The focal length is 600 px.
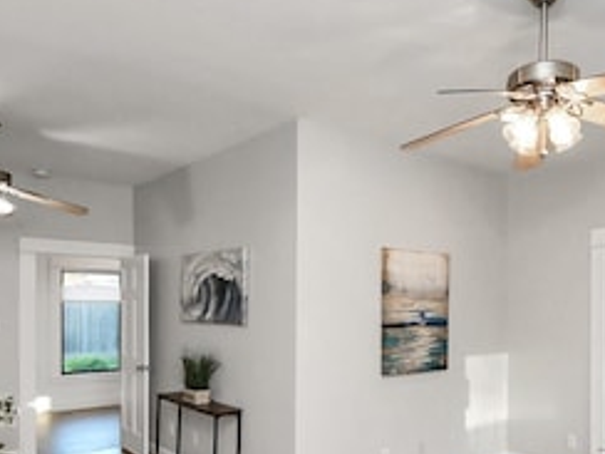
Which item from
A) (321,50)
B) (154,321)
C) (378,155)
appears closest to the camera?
(321,50)

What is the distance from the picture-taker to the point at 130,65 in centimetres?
357

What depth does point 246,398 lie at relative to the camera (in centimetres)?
453

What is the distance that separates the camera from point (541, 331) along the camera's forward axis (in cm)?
496

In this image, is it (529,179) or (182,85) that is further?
(529,179)

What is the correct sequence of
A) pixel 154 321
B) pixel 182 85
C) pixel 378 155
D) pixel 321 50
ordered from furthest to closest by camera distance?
1. pixel 154 321
2. pixel 378 155
3. pixel 182 85
4. pixel 321 50

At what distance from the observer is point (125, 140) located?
5.00m

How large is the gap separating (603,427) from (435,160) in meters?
2.58

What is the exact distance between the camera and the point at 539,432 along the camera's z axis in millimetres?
4878

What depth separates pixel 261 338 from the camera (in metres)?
4.40

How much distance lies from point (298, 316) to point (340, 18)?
1.96m

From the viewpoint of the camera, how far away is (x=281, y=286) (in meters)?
4.21

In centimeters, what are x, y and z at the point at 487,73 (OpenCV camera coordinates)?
(103, -81, 321)

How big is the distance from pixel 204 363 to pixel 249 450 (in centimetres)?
84

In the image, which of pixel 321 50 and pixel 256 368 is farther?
pixel 256 368

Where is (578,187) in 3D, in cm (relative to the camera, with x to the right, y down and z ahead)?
(235, -33, 476)

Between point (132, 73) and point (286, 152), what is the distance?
1.08 metres

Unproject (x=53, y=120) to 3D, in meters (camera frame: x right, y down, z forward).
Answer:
(-1.62, -0.69, 4.63)

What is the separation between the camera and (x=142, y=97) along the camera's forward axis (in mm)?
4052

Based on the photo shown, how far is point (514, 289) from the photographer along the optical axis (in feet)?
17.2

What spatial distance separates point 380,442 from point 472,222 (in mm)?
2048

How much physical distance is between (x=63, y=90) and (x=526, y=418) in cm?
434

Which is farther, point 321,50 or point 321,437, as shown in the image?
point 321,437
